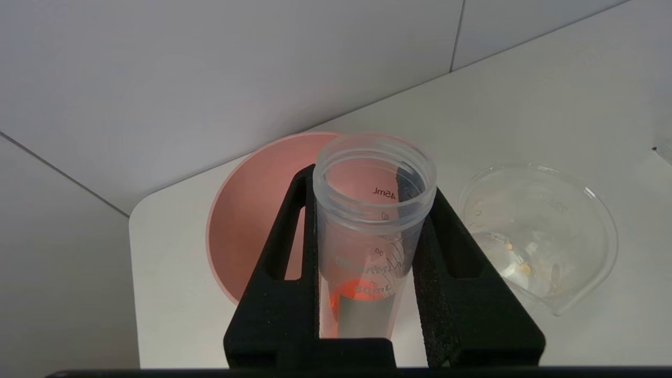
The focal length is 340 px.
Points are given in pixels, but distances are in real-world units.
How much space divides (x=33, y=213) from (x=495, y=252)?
0.425m

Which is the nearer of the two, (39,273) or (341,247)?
(341,247)

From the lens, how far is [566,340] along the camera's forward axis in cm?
24.7

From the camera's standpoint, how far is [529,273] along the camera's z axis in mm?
273

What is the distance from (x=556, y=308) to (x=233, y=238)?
0.835 feet

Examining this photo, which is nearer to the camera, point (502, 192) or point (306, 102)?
point (502, 192)

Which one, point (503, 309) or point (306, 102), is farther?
point (306, 102)

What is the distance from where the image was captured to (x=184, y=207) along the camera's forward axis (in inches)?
13.77

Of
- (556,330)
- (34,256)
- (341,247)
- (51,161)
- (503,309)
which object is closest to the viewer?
(503,309)

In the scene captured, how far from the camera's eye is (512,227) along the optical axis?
29.3cm

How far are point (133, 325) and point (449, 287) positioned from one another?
28.01 inches

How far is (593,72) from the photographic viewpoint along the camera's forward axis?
0.362m

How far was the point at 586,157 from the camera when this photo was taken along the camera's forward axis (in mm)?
316

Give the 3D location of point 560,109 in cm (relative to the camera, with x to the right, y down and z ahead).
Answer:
(23.5, -7.9, 34.5)

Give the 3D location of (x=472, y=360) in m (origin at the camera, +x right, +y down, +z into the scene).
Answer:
(0.026, 0.033, 0.063)

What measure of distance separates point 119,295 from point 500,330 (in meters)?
0.585

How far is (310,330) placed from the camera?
0.066 m

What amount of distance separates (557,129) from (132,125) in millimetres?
399

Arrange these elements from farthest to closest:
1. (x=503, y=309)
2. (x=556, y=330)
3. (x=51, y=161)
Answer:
(x=51, y=161), (x=556, y=330), (x=503, y=309)

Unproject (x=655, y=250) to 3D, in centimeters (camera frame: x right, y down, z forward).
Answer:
(25.8, 5.1, 26.8)

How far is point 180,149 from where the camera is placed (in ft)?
1.089

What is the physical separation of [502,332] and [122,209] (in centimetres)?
40.0

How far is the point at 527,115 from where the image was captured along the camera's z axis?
34.8 centimetres
